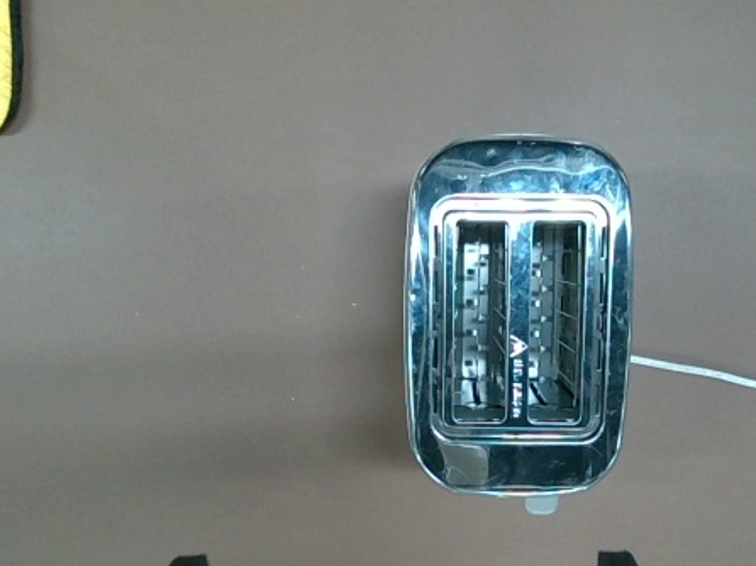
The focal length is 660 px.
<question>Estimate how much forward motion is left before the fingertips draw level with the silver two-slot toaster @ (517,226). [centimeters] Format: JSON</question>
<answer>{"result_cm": 28.9}</answer>
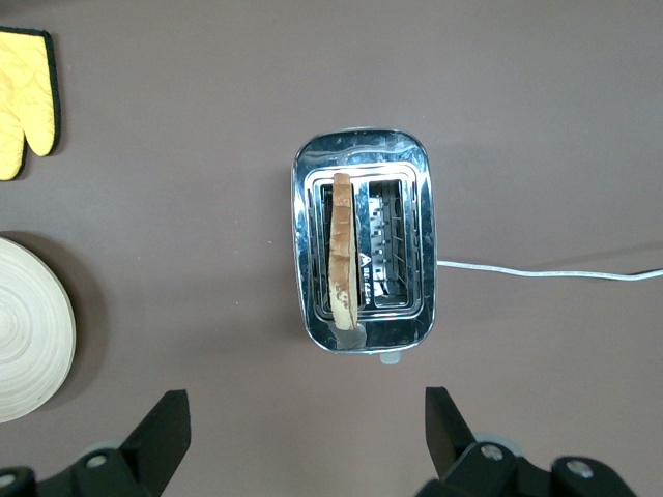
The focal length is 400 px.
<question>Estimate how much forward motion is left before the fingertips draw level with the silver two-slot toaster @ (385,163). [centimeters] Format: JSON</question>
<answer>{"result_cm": 27.9}</answer>
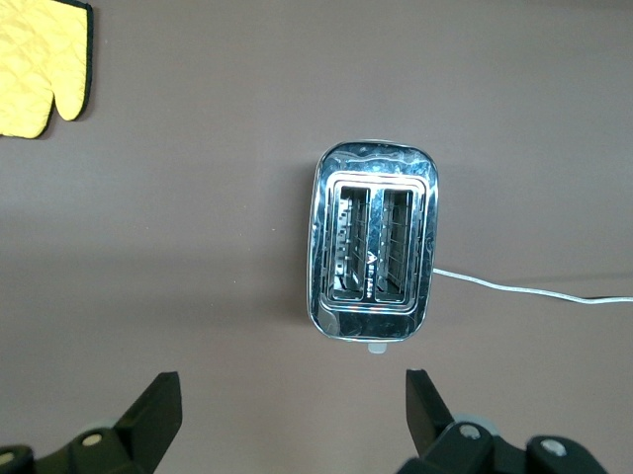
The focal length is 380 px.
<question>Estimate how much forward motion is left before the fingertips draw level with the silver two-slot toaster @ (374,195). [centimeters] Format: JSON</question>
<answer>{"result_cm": 30.9}</answer>
